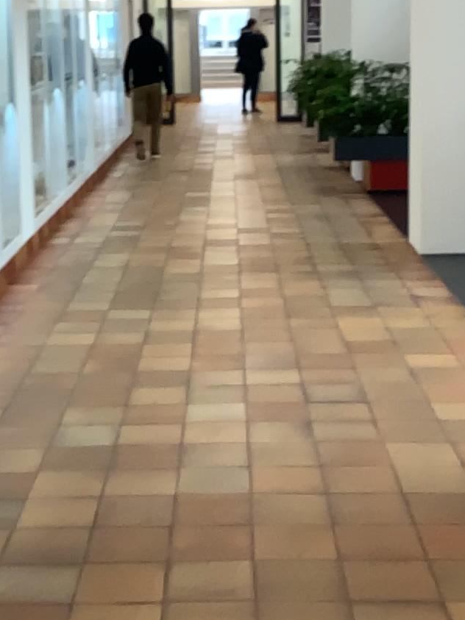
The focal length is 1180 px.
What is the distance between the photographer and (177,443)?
4463mm

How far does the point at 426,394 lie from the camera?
16.3ft

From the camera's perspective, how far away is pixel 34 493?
4.03m

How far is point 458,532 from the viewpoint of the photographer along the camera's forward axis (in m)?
3.71

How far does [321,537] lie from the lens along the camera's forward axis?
368cm
